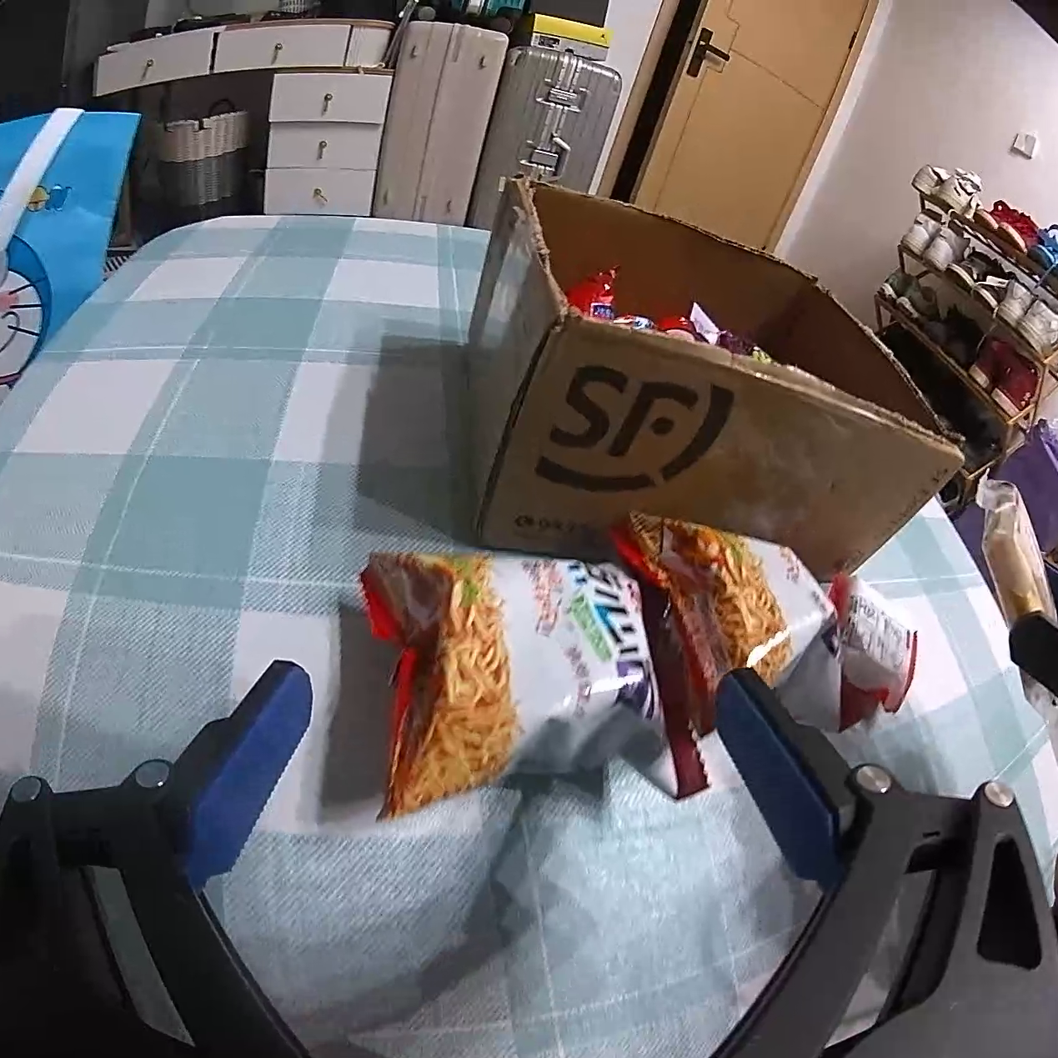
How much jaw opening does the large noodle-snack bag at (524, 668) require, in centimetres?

8.2 cm.

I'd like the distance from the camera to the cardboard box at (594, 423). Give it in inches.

7.3 in.

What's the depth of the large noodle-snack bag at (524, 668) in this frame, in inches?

6.0 in.

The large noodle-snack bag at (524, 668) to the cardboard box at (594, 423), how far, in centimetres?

9.1 cm.

